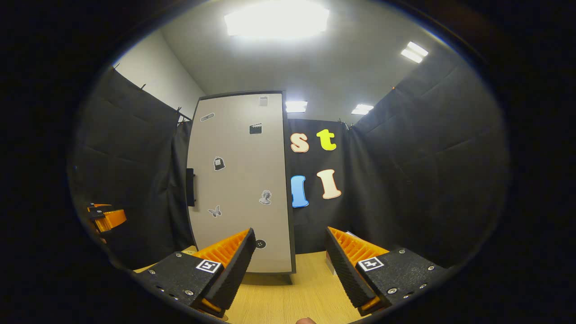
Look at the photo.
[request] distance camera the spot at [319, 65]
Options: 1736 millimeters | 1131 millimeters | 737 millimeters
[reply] 1736 millimeters
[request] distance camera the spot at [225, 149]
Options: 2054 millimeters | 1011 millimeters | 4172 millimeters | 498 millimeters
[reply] 498 millimeters
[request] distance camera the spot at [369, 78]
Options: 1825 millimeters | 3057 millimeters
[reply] 1825 millimeters
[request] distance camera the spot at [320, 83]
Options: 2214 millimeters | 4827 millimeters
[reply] 2214 millimeters
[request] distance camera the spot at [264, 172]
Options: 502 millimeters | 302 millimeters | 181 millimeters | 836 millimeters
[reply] 502 millimeters
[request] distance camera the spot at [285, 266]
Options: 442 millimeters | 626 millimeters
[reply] 442 millimeters
